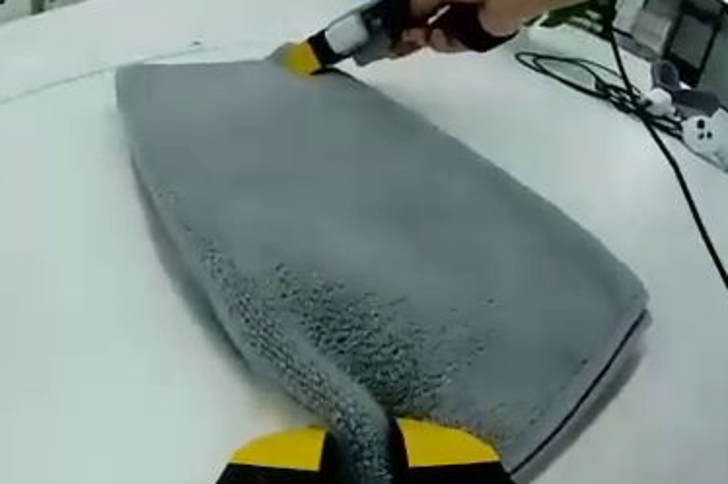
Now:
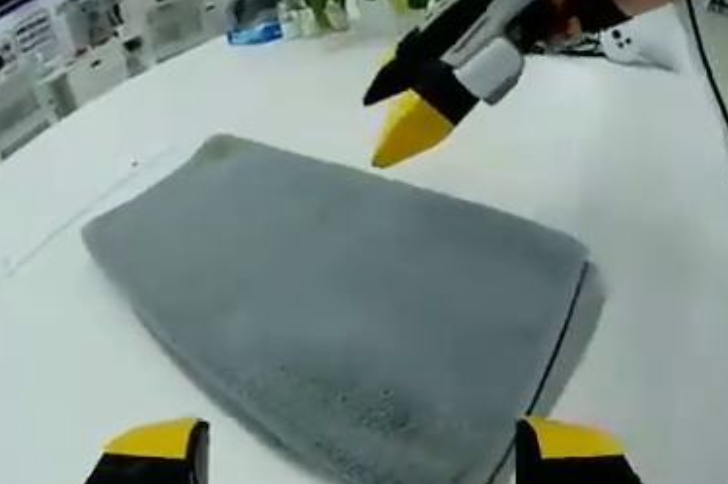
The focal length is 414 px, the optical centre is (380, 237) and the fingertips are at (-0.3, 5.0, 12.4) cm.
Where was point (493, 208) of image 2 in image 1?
[564, 214]
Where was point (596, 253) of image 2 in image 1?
[652, 305]
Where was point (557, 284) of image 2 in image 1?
[610, 315]
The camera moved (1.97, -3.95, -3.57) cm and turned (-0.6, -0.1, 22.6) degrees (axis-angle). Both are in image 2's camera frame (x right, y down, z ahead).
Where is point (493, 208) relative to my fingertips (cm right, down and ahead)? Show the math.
Same point in image 1: (564, 214)
Lens distortion: too large to triangulate
Estimated depth ≈ 28.2 cm
Right of the camera ≈ 7.9 cm
Down from the camera ≈ -2.0 cm
Offset = (right, down, depth) − fingertips = (7.9, -2.0, 28.2) − (-0.3, 5.0, 12.4) = (8.2, -7.0, 15.8) cm
Would the fingertips close on that exact spot? no
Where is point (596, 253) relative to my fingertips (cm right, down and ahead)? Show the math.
Same point in image 1: (652, 305)
Lens distortion: too large to triangulate
Estimated depth ≈ 23.8 cm
Right of the camera ≈ 13.8 cm
Down from the camera ≈ 1.1 cm
Offset = (right, down, depth) − fingertips = (13.8, 1.1, 23.8) − (-0.3, 5.0, 12.4) = (14.1, -3.9, 11.4) cm
Would the fingertips close on that exact spot? no
